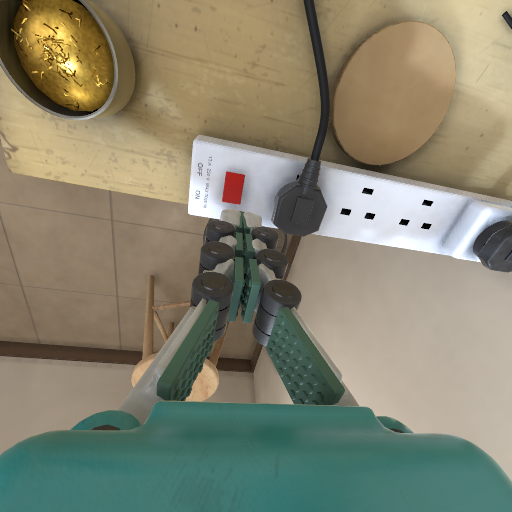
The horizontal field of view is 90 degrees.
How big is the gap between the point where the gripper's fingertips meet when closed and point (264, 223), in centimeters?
6.5

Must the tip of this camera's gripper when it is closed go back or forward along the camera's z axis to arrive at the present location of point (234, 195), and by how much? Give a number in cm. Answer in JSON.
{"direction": "forward", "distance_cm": 4.1}

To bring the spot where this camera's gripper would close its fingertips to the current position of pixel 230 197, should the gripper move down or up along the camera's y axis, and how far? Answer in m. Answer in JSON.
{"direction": "up", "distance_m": 0.034}

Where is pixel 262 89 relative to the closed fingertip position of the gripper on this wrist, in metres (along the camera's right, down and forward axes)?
(0.014, -0.112, 0.037)

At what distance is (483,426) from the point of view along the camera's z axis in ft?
1.020

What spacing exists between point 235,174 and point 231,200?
0.019 m

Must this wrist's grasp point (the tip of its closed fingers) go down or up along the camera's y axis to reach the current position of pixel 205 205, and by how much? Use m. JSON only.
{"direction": "up", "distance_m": 0.029}

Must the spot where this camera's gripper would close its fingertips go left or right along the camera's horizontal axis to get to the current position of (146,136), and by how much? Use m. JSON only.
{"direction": "left", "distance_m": 0.075}

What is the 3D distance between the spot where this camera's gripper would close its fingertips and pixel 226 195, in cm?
5.5

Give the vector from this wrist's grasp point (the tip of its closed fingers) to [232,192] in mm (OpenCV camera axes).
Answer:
(-8, -37, 40)

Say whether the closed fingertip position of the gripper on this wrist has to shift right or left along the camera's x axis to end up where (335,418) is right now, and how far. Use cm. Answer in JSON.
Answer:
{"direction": "right", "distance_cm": 2.5}

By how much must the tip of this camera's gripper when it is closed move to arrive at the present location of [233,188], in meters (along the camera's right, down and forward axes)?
(-0.007, -0.040, 0.040)

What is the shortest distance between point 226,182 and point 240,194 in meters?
0.013

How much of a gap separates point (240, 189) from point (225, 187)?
11 millimetres

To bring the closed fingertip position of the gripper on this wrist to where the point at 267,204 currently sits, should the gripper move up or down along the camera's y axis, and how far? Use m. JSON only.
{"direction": "up", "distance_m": 0.031}

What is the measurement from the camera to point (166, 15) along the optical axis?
0.529 ft

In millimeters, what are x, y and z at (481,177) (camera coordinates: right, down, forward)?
(208, -72, 235)

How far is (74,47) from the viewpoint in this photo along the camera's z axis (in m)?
0.143

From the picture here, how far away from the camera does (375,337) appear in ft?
1.710

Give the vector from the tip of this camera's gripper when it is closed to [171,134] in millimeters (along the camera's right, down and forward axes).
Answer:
(-56, -84, 48)
